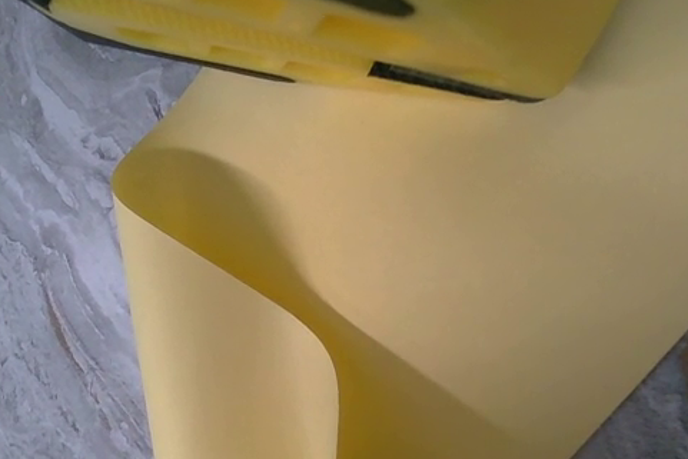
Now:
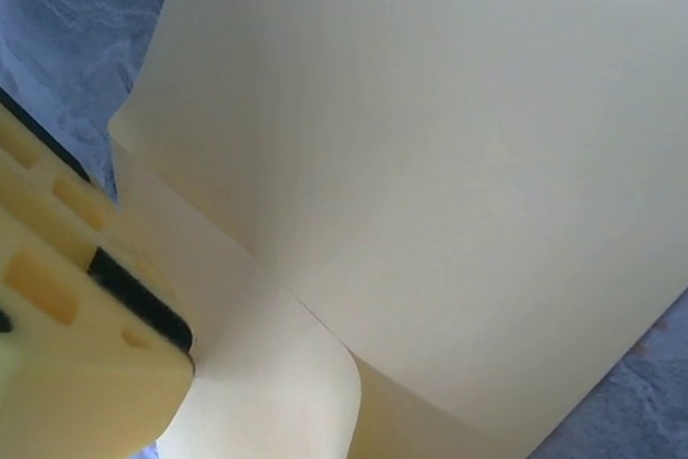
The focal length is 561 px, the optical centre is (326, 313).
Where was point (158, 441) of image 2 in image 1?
[156, 451]
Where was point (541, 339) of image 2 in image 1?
[541, 325]
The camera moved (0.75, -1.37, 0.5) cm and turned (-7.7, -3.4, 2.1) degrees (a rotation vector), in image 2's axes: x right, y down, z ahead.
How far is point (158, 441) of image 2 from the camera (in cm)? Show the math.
Same point in image 1: (156, 451)
Lens distortion: small
Corrected for the turn = (156, 451) rotated by (7.7, 3.4, -2.1) degrees = (199, 377)
Shift in y = 377 - 441 = -64 px
Pixels from centre = 377 - 313 = 64 px
Depth = (focal length * move down - pixels from centre * move ahead) / shift = (561 * (-1.37) - 64 * 0.5) / (-64) = (-768.57 - 32) / (-64) = -800.57 / (-64) = 12.5 cm
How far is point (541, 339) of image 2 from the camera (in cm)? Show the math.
Same point in image 1: (541, 325)
Lens distortion: small
Corrected for the turn = (541, 325) rotated by (7.7, 3.4, -2.1) degrees = (581, 240)
Shift in y = 240 - 339 = -99 px
Pixels from centre = 240 - 313 = -73 px
Depth = (focal length * move down - pixels from centre * move ahead) / shift = (561 * (-1.37) - (-73) * 0.5) / (-99) = (-768.57 - (-36.5)) / (-99) = -732.07 / (-99) = 7.4 cm
